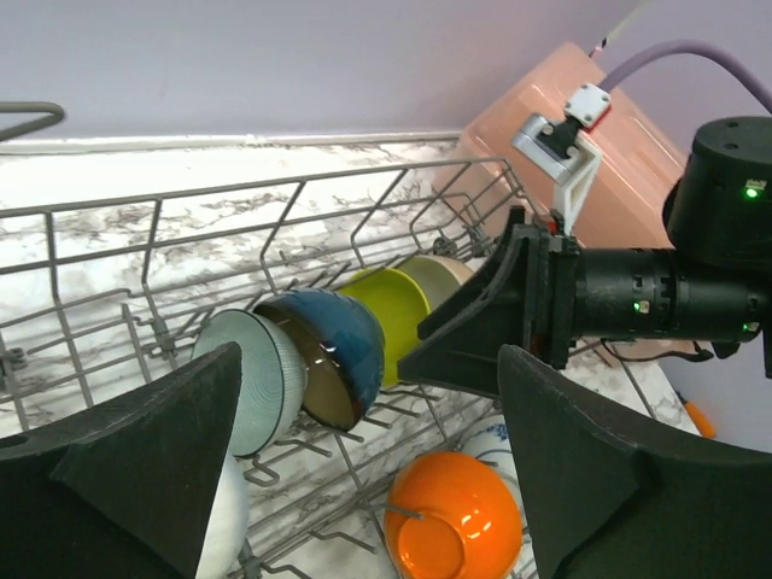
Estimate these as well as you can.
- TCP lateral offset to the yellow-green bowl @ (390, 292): Right: 0.7 cm.
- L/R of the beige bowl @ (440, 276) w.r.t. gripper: Right.
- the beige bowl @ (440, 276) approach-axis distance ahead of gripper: 22.4 cm.
